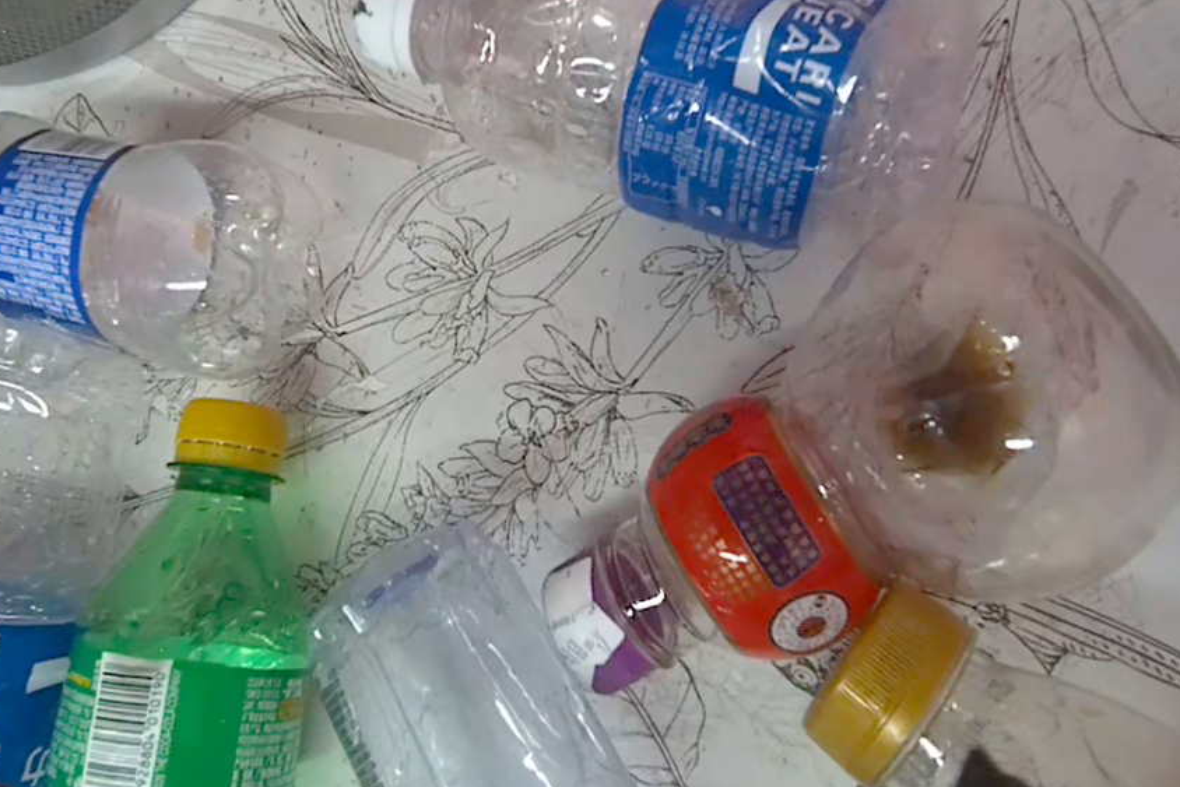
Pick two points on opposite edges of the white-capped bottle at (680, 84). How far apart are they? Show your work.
Actual span ≈ 16.3 cm
Edges: (355, 27), (969, 135)
Span in pixels = √((969 − 355)² + (135 − 27)²) = 623 px
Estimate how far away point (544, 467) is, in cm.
27.0
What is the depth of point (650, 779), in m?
0.25
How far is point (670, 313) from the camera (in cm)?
26.9
